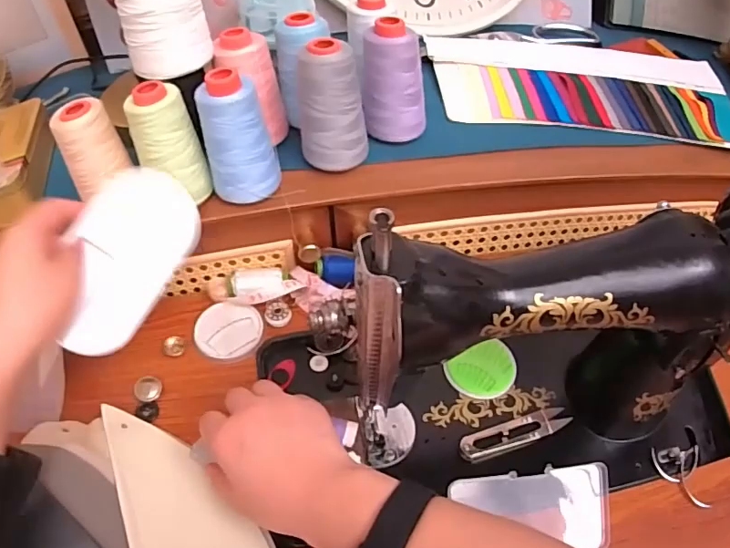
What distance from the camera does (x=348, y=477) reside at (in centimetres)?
30.6

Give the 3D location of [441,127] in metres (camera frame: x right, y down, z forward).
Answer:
(0.077, -0.136, 0.515)

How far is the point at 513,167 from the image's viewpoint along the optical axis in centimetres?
47.6

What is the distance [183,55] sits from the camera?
0.390 m

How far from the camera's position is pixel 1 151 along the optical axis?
445mm

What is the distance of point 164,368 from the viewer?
45.0 cm

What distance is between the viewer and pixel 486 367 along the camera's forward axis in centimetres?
46.2

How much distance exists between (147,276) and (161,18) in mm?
191

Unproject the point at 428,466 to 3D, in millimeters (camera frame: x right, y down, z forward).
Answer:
(53, 143, 412)

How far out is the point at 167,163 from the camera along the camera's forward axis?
399 millimetres

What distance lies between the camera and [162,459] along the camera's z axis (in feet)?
1.248

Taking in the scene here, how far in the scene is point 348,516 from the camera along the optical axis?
0.951ft

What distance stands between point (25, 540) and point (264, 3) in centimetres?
55.2

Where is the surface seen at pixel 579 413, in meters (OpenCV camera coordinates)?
(0.184, 0.105, 0.432)
